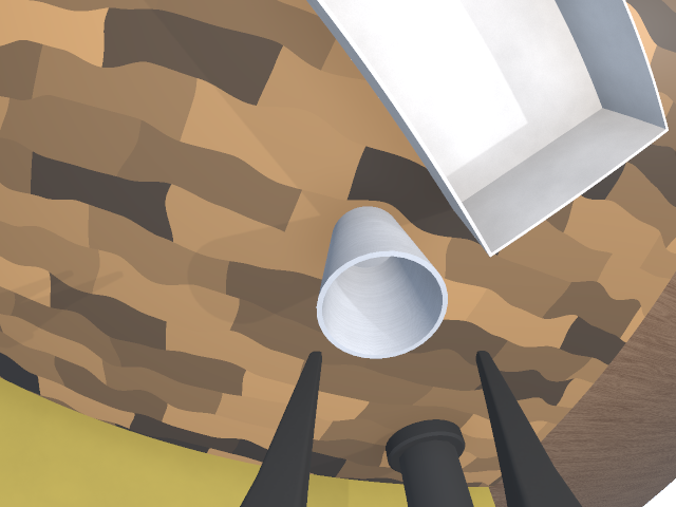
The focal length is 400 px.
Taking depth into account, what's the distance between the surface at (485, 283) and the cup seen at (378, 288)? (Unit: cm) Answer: Just about 10.1 centimetres.
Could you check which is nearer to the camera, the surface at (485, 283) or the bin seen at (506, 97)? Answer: The bin seen at (506, 97) is nearer.
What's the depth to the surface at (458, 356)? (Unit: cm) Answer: Close to 35.3 centimetres.
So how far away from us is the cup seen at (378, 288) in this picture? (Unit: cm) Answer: 27.6 centimetres or so.
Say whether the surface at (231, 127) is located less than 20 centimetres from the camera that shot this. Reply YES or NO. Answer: NO
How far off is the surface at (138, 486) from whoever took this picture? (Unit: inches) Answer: The camera is 14.1 inches from the surface at (138, 486).
